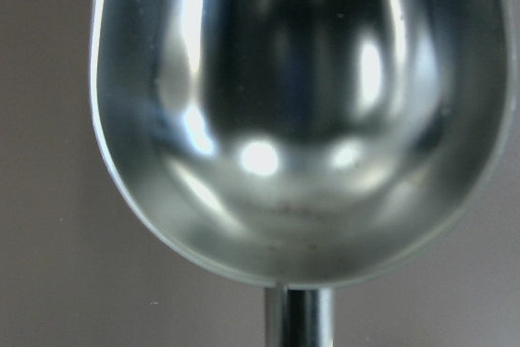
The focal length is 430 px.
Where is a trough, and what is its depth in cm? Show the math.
Position in the image: (302, 103)
Opposite edges: (103, 157), (496, 157)
Size in pixels = 496 - 103 = 393 px
Physical size: about 10.5 cm
Depth = focal length * physical size / size in pixels = 430 * 10.5 / 393 = 11.5 cm
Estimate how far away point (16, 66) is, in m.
0.276
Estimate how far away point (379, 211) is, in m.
0.106
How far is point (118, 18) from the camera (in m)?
0.107
